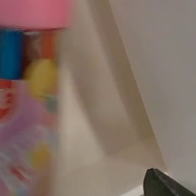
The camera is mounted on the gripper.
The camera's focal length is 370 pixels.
The drawer at (128, 177) sits 8.2 inches from the camera.
How much farther the spot at pixel (111, 3) is than the pink-capped bottle at (17, 73) from the camera: 1.2 inches.
The spot at pixel (187, 14) appears at a camera distance of 6.1 inches.
The distance from the camera to the spot at pixel (48, 190) comes out to 7.2 inches.
The drawer at (128, 177) lies at a distance from the pink-capped bottle at (17, 73) of about 3.6 inches.
From where the picture was taken, the spot at pixel (170, 105) is about 7.1 inches away.
